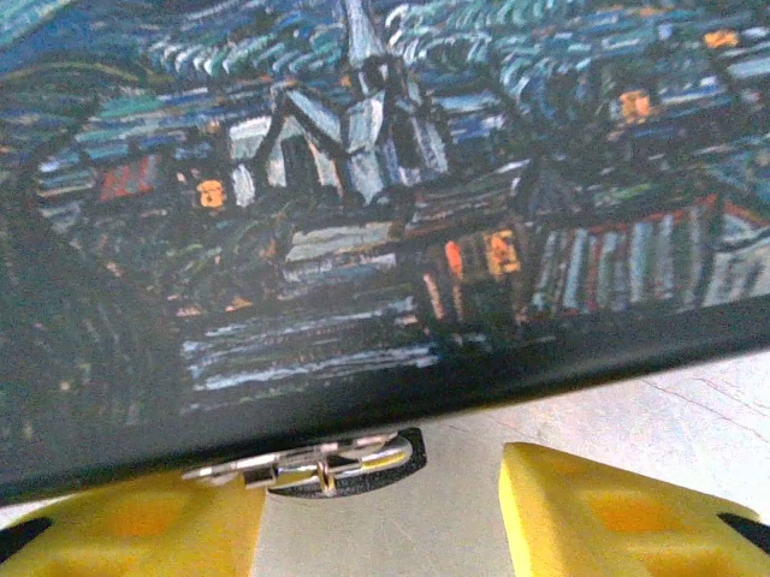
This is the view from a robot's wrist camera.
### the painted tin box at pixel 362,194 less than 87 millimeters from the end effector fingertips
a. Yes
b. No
a

